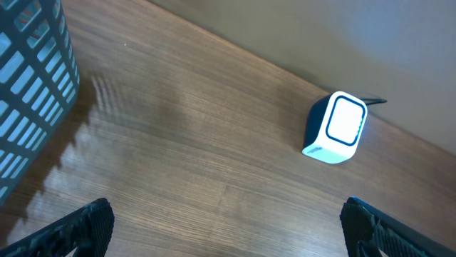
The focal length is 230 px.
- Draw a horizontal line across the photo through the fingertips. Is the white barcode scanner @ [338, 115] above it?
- Yep.
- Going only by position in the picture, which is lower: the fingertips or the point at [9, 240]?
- In the picture, the point at [9, 240] appears lower than the fingertips.
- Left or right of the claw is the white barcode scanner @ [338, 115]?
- It's right for the white barcode scanner @ [338, 115].
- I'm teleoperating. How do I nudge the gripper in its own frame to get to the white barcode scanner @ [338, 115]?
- It's 20.2 cm to the right, 9.2 cm down and 32.4 cm forward.
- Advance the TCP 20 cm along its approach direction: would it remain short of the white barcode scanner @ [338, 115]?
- Yep.
